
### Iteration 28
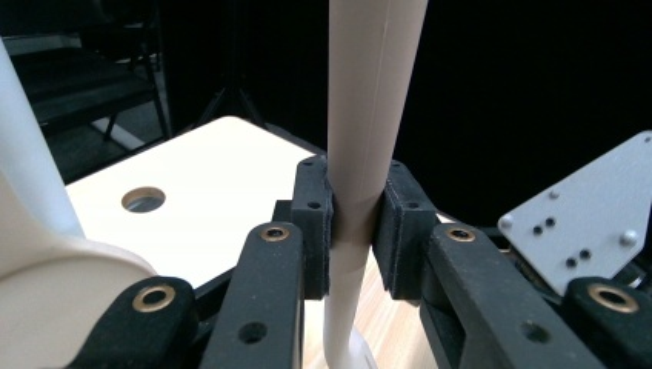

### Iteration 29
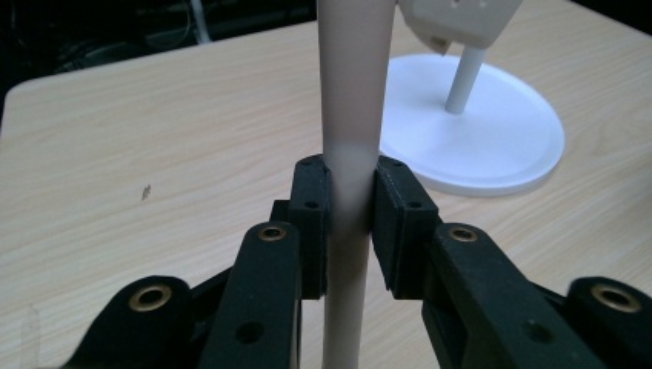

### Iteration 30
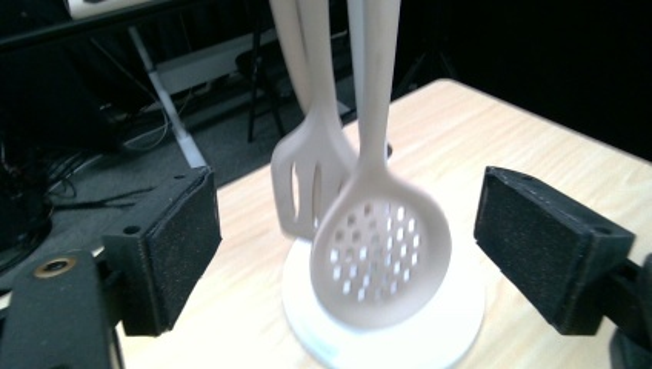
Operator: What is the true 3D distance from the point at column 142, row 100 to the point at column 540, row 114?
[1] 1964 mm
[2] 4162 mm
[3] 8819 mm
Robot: 1
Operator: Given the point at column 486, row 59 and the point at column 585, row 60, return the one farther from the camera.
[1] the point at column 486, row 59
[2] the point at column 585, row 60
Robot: 1
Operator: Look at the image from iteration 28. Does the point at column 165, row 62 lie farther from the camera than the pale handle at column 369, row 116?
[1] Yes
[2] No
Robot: 1
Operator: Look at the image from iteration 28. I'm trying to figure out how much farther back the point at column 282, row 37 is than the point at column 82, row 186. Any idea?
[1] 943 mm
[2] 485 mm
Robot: 1
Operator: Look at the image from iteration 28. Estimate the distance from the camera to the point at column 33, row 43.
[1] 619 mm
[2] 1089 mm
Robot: 2
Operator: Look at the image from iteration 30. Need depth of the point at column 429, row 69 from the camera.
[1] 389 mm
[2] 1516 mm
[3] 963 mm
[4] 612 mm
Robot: 2
